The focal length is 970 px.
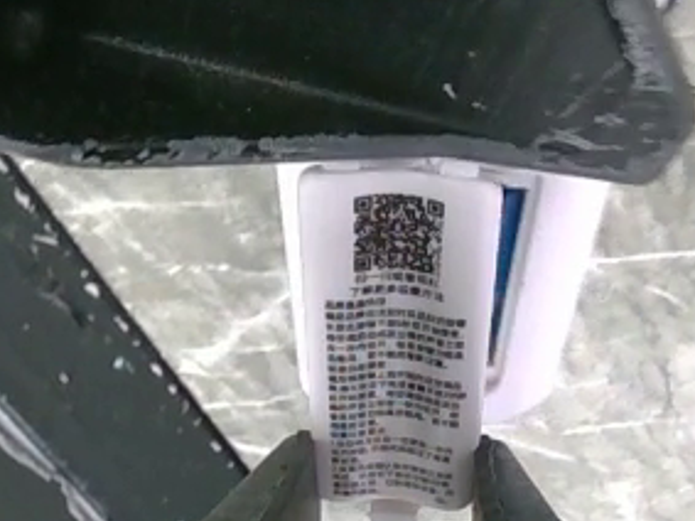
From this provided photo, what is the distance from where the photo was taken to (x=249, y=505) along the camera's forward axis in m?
0.109

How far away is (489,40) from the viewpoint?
4.02 inches

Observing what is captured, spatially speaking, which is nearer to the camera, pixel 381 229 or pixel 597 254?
pixel 381 229

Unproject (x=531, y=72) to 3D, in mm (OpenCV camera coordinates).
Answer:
(20, -20, 105)

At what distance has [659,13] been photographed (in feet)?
0.332

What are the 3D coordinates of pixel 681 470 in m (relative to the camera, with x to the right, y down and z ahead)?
(0.134, 0.084, 0.375)

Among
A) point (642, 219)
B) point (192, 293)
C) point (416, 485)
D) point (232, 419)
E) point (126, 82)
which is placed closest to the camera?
point (126, 82)

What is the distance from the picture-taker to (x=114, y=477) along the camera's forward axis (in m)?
0.385

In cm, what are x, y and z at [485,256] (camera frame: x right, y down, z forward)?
(1.7, 0.0, 12.0)

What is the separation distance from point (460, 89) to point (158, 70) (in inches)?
1.25

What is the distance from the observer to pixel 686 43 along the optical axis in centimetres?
28.6

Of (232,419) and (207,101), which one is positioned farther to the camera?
(232,419)

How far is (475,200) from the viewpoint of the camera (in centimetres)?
11.5

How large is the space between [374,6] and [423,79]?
11 millimetres

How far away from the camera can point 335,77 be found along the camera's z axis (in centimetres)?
10.5

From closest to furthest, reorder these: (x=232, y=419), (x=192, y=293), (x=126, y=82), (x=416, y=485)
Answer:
(x=126, y=82) < (x=416, y=485) < (x=192, y=293) < (x=232, y=419)

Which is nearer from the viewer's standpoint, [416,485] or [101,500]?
[416,485]

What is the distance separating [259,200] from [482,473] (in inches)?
8.24

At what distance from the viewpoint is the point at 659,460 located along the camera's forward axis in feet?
1.225

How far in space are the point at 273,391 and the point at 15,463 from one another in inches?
4.19

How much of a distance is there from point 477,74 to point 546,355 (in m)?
0.079

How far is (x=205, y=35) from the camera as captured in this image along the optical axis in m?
0.101

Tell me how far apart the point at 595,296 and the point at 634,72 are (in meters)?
0.238
